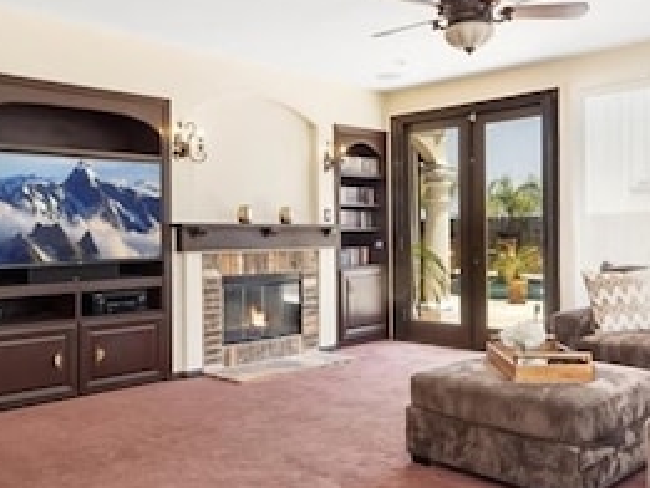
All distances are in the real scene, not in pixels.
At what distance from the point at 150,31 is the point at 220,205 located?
1778 mm

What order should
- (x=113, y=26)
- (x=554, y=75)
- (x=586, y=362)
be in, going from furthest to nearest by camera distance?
(x=554, y=75), (x=113, y=26), (x=586, y=362)

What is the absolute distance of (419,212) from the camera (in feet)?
25.7

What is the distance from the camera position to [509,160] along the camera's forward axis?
270 inches

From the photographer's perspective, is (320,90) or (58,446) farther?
(320,90)

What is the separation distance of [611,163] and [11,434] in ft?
16.8

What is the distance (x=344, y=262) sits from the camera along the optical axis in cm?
778

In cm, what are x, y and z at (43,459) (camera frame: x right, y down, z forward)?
(-155, 118, 386)

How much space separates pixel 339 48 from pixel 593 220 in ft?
8.95

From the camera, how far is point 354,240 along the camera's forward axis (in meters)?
8.01

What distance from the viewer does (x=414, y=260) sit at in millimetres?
7842

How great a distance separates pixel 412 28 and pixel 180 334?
3.22 metres

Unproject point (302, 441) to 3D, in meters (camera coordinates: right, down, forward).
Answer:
(-0.13, 1.17, 4.12)

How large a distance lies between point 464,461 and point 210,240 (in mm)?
3491

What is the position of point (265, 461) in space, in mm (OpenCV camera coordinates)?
(-320, 1182, 3774)

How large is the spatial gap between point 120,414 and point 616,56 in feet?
16.5

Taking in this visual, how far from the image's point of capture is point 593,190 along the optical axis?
6.08 m

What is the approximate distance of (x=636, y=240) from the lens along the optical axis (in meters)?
5.81

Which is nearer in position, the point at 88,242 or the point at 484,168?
the point at 88,242

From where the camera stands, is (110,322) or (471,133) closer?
(110,322)

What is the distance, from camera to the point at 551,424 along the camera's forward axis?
122 inches

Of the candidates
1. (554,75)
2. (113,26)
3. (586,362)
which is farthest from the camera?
(554,75)

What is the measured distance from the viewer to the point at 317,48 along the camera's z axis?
6.03 metres
